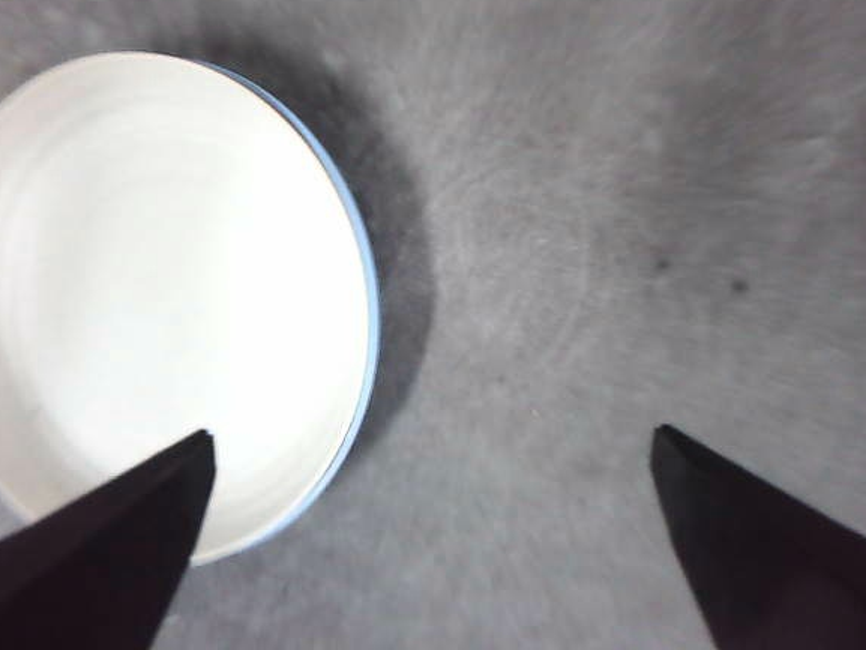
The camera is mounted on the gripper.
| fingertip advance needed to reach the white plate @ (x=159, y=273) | 17.5 centimetres |
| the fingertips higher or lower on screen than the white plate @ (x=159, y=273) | lower |
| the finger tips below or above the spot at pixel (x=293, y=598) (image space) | above |
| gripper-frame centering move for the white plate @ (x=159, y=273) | 12.0 centimetres to the left / 3.0 centimetres down |
